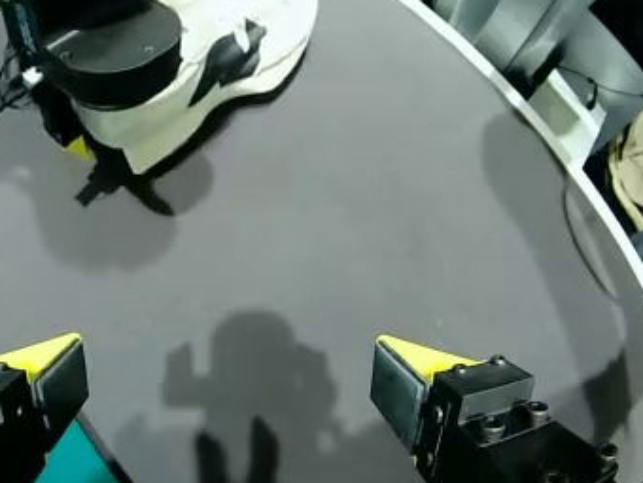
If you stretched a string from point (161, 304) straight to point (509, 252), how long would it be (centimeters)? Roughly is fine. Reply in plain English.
The real-world distance between point (161, 304) and point (509, 252) is approximately 36cm.
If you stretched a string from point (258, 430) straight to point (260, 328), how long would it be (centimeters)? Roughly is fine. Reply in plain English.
The real-world distance between point (258, 430) and point (260, 328) is approximately 9cm.
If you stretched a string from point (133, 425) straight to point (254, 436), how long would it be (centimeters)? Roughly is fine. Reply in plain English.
The real-world distance between point (133, 425) and point (254, 436) is approximately 10cm.
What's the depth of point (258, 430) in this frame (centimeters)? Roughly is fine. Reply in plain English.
The camera sees point (258, 430) at a depth of 30cm.
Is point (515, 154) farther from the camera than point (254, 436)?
yes
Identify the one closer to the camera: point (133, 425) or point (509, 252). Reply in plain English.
Between point (133, 425) and point (509, 252), the one closer to the camera is point (133, 425).
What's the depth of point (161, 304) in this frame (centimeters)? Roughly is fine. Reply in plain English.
The camera sees point (161, 304) at a depth of 31cm.
